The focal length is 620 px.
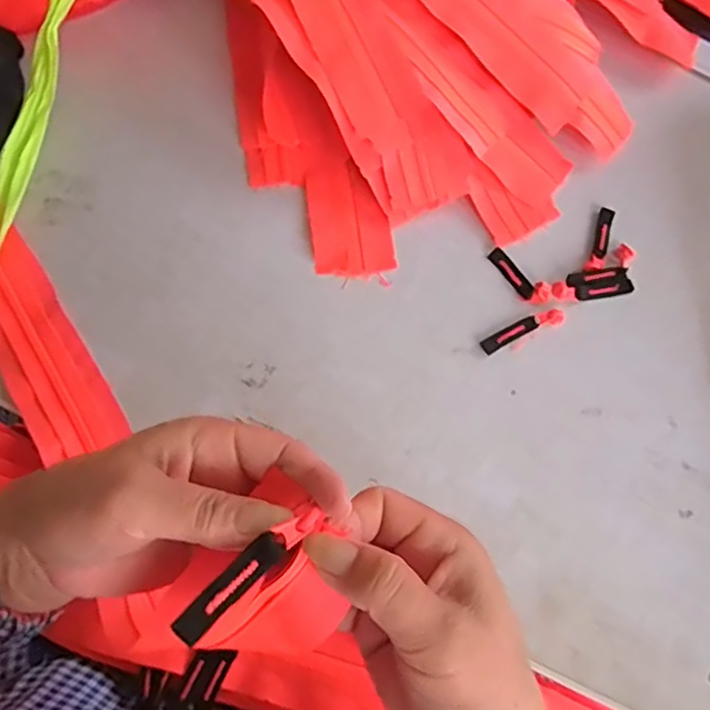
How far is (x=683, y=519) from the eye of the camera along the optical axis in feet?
1.402

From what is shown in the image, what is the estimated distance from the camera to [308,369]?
1.538ft

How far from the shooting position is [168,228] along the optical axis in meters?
0.508

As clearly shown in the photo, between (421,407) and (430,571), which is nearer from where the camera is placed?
(430,571)

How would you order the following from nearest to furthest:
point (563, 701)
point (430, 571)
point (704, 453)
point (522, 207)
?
point (430, 571)
point (563, 701)
point (704, 453)
point (522, 207)

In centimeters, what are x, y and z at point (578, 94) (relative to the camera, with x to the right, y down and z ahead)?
(18.0, -20.9, 50.1)

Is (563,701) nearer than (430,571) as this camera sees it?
No

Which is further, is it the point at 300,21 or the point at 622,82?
the point at 622,82

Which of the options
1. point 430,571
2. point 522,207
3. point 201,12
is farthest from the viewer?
point 201,12

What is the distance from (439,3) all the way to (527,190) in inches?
6.31

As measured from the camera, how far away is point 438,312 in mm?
480

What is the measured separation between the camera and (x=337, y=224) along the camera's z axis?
0.499 metres

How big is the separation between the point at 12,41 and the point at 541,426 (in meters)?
0.553

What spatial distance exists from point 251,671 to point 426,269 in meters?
0.311

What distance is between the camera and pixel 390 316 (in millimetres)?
481

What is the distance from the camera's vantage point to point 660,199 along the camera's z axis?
1.699 feet

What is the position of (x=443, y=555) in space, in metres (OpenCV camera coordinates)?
(0.036, 0.080, 0.250)

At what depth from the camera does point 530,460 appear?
443 millimetres

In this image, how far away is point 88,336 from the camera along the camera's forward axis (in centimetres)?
48.3

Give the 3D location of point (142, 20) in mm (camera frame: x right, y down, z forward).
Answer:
(-188, -296, 551)

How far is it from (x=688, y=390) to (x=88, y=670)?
1.503 ft

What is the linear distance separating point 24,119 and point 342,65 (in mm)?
264

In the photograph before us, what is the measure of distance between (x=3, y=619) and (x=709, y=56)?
0.669m
